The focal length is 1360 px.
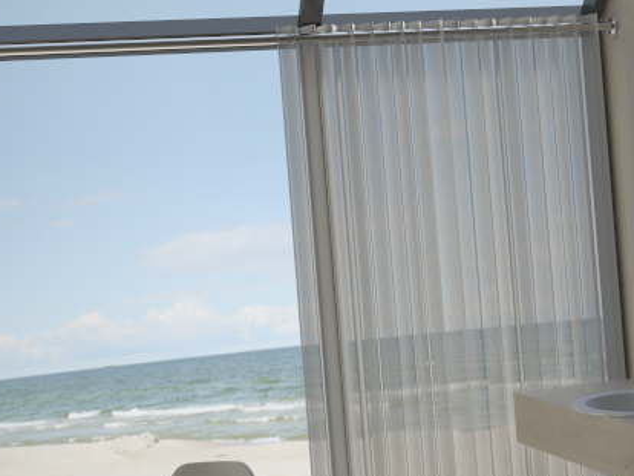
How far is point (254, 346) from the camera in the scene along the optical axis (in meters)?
14.9

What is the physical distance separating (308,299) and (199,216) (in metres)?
10.3

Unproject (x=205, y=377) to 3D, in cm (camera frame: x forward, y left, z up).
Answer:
(1490, 121, -152)

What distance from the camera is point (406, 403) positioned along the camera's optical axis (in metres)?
4.77

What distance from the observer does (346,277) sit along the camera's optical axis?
15.4 ft

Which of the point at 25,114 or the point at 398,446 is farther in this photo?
the point at 25,114

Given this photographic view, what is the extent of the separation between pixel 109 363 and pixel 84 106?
9.17 feet

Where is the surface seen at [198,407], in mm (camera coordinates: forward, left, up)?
(14891, 1293, -1856)

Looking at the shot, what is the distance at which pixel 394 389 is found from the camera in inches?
186

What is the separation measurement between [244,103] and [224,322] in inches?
95.1

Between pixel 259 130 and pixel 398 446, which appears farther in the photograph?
pixel 259 130

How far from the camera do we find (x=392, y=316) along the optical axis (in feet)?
15.4

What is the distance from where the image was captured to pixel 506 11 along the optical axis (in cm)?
498

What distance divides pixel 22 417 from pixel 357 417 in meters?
10.5

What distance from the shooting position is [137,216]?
1483cm

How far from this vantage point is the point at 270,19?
15.7ft

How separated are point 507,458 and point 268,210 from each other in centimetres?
1027

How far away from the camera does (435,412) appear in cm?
480

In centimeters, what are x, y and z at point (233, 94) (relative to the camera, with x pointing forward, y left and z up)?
(1494, 92, 158)

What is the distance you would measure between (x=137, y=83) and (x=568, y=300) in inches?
414

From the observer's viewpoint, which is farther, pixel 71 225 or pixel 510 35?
pixel 71 225
